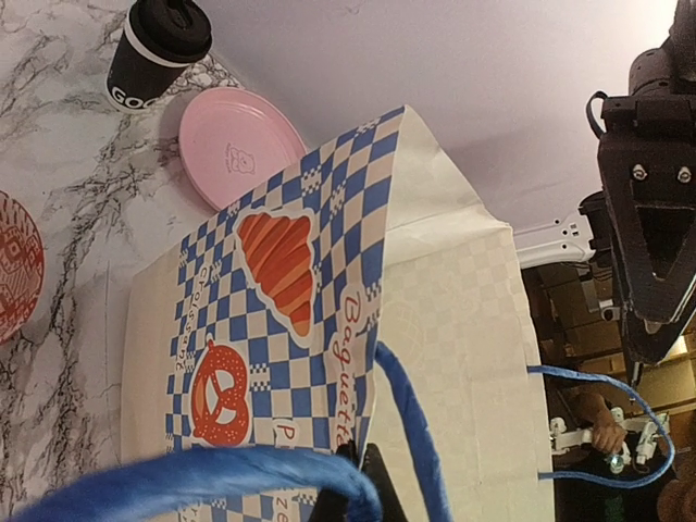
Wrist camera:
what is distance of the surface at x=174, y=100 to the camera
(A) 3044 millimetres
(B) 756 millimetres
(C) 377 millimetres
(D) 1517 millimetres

C

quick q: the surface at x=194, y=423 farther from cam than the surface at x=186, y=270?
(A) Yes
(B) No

B

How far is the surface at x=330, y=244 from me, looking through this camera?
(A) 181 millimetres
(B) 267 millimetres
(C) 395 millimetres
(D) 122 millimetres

D

